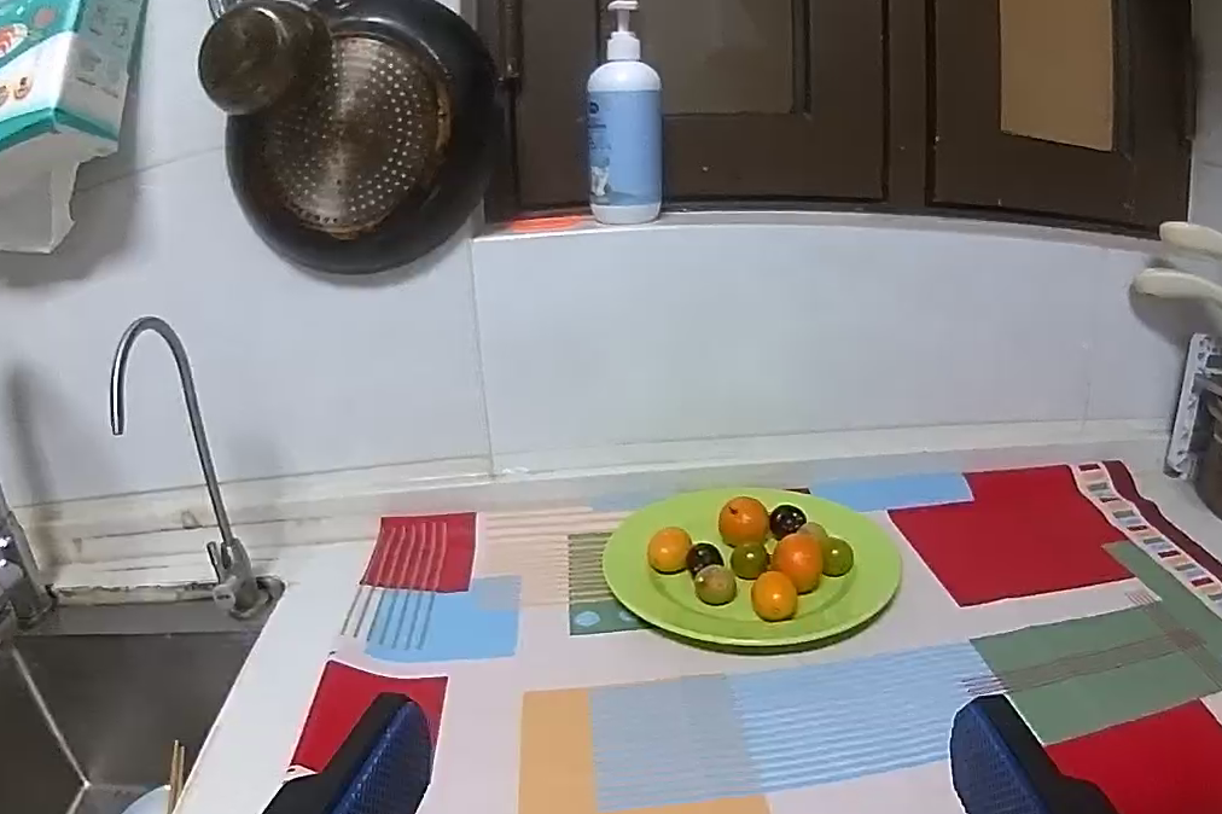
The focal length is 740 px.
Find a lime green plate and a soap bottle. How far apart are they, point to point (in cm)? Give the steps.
Lime green plate: pixel (850, 600), depth ≈ 50.3 cm
Soap bottle: pixel (622, 93), depth ≈ 50.9 cm
Difference across the image ≈ 41.7 cm
Depth difference = 50.9 - 50.3 = 0.6 cm
Distance = √(difference across the image² + depth difference²) = √(41.7² + 0.6²) = 41.7 cm
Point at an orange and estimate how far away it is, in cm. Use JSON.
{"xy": [775, 600], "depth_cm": 48.4}
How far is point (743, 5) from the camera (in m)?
0.555
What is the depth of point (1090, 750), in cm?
37.1
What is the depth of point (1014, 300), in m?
0.628
